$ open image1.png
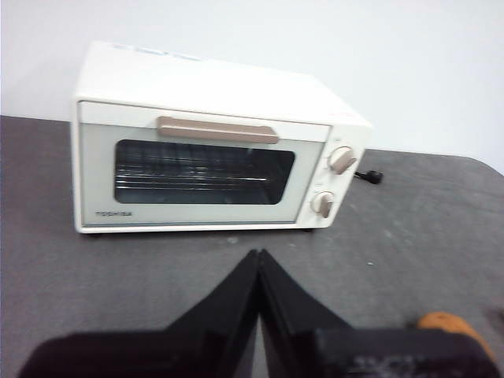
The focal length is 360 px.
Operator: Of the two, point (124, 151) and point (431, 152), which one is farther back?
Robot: Point (431, 152) is further away.
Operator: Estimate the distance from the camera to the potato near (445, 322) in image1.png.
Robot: Around 42.1 centimeters.
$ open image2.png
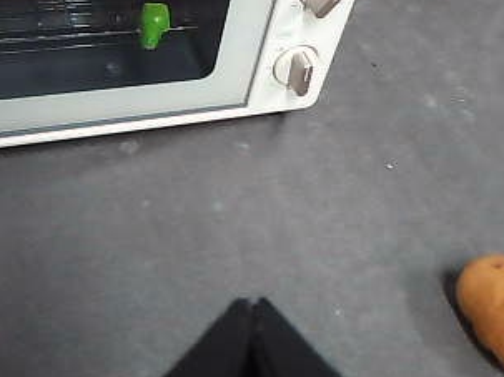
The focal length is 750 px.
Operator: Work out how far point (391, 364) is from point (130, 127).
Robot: approx 25.4 centimeters
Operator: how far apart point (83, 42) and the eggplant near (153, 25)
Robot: Somewhere around 4.7 centimeters.
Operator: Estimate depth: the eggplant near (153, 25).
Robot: 50.2 centimeters.
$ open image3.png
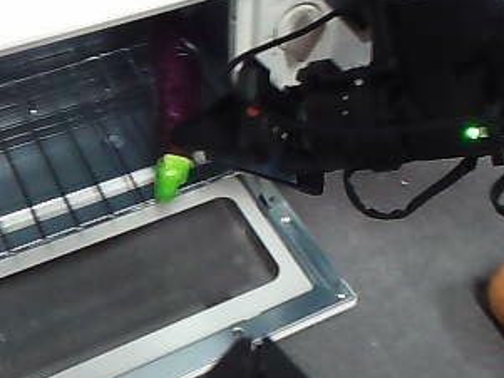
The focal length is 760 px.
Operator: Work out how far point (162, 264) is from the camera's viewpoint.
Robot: It's 57.8 centimeters away.
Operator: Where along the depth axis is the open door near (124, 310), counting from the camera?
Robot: It's 55.1 centimeters away.
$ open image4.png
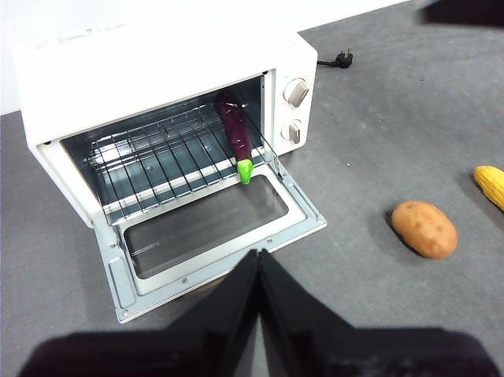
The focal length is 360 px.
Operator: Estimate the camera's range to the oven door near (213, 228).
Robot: 54.6 centimeters from the camera.
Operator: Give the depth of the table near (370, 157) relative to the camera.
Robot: Roughly 62.7 centimeters from the viewpoint.
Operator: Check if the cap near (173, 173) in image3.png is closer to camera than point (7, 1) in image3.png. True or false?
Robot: False
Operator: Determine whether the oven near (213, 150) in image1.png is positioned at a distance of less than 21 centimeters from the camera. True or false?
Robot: False
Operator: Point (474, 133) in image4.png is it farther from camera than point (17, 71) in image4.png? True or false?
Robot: True
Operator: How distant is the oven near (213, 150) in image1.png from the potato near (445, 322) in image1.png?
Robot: About 34.1 centimeters, straight-line.
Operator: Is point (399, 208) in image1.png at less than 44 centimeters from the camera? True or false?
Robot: False
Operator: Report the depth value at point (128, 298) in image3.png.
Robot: It's about 55.7 centimeters away.
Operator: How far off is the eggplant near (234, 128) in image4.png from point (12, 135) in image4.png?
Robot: approx 46.0 centimeters
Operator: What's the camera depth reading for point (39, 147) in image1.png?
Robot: The depth is 61.7 centimeters.
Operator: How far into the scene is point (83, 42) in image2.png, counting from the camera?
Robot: The depth is 49.3 centimeters.
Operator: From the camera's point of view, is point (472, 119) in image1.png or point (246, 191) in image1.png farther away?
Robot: Point (472, 119) in image1.png is farther.
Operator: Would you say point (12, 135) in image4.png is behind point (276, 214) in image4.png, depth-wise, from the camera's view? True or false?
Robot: True
